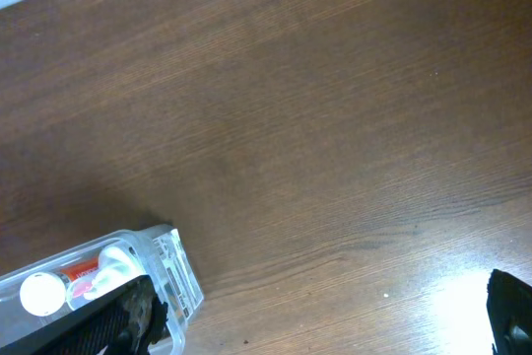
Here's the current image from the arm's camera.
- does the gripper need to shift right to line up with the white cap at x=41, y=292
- nope
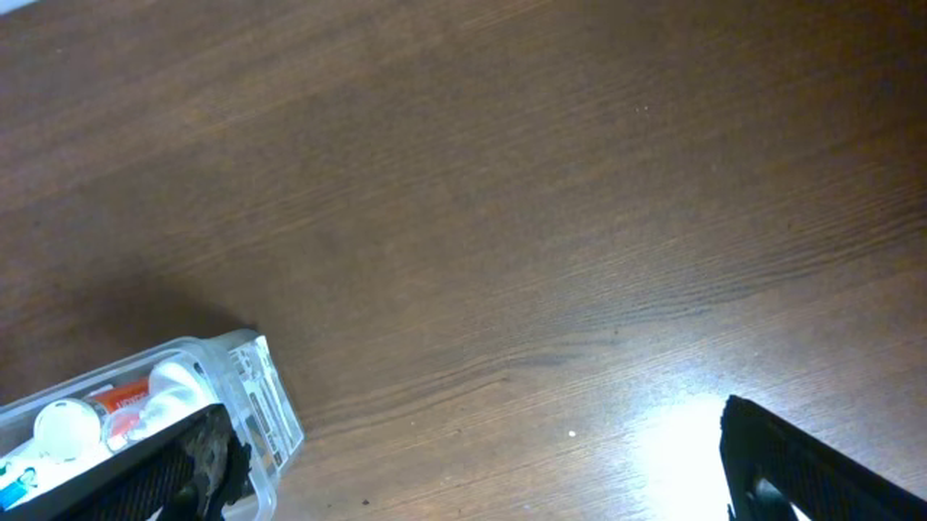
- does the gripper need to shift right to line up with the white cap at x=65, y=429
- nope
